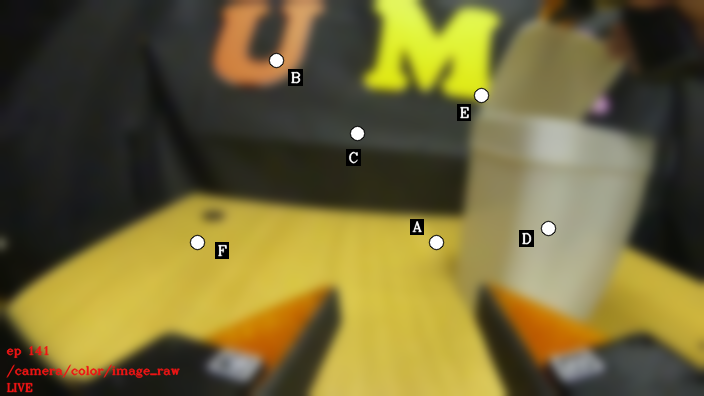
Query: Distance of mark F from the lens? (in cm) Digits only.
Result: 46.6
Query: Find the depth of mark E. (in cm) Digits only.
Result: 64.2
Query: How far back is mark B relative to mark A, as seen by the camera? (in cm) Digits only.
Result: 11.5
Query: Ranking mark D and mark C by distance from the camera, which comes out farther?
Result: mark C
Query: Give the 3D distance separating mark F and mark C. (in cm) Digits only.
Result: 43.8
